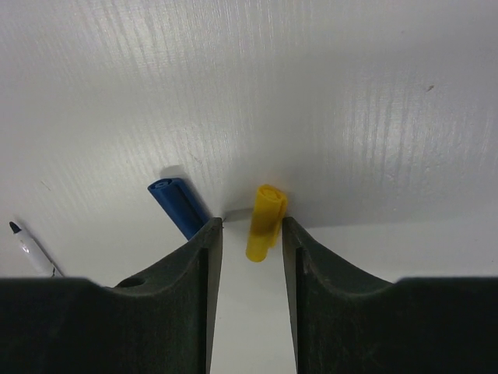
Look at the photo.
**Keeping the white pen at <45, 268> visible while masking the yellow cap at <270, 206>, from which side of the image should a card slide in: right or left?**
Right

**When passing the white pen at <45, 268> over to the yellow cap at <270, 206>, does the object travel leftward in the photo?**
No

